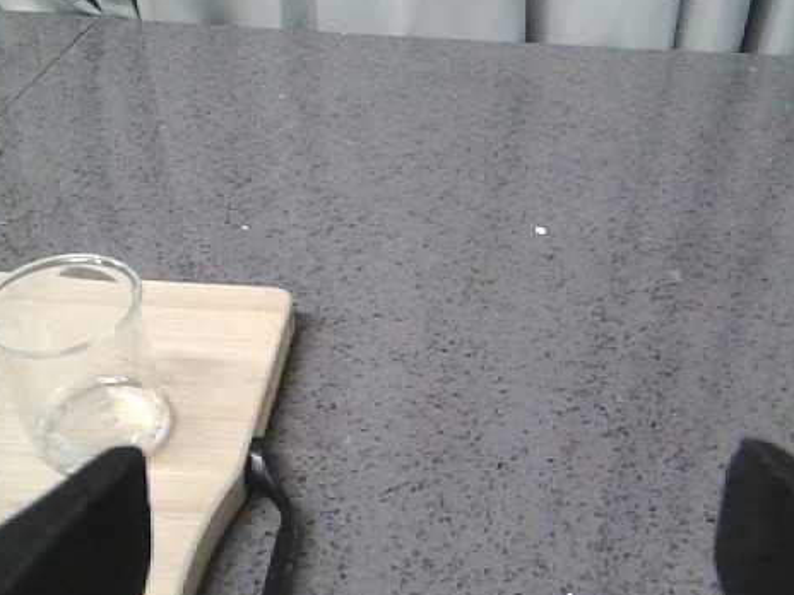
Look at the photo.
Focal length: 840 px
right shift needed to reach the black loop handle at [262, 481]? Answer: Nope.
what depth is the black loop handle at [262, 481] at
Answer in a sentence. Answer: From where the picture was taken, the black loop handle at [262, 481] is about 11.4 in away.
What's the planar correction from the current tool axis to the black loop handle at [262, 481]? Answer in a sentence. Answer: Aligning the claw with the black loop handle at [262, 481] in the gripper's frame takes 2.5 in to the left and 3.9 in down.
